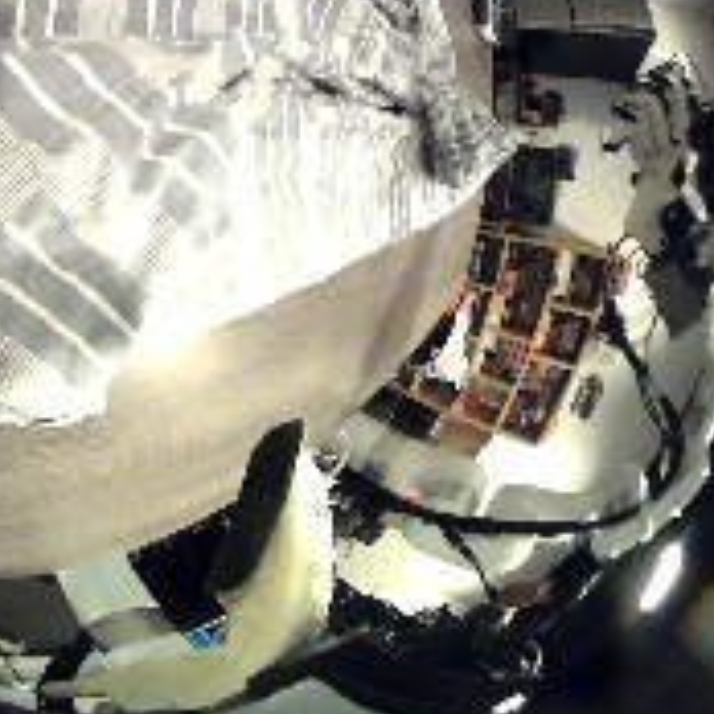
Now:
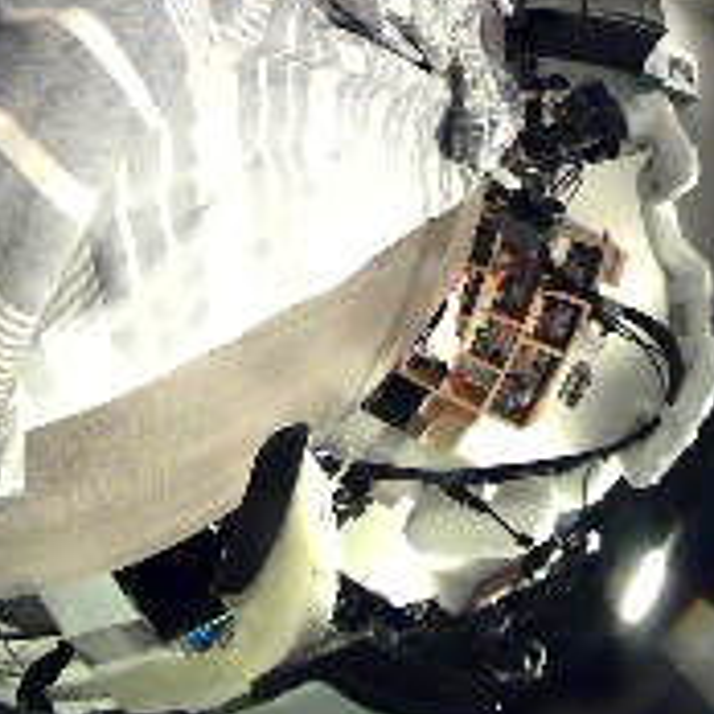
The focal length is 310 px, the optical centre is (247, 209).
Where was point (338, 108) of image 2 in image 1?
[321, 149]
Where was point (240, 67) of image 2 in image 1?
[253, 129]
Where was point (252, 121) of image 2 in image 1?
[262, 162]
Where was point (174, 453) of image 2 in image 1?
[202, 416]
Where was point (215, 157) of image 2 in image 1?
[240, 184]
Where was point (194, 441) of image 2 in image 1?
[218, 407]
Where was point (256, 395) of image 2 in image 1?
[267, 373]
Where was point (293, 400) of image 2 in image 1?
[298, 384]
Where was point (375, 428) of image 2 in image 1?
[379, 431]
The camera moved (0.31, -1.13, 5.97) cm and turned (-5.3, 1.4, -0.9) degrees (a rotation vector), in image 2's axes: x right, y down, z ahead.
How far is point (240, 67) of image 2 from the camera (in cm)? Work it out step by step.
Match in image 1: (253, 129)
Lens distortion: too large to triangulate
Depth by eye ~ 9.2 cm
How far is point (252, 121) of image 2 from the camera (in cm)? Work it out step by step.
Match in image 1: (262, 162)
Lens distortion: small
With the camera's turn undone = (262, 162) rotated by (5.3, -1.4, 0.9) degrees = (256, 132)
Parallax in y = 132 - 121 = 11 px
Pixels from centre = 132 - 209 = -77 px
Depth = (focal length * move down - pixels from centre * move ahead) / parallax = (310 * (-1.13) - (-77) * 5.97) / 11 = (-350.3 - (-459.69)) / 11 = 109.39 / 11 = 9.9 cm
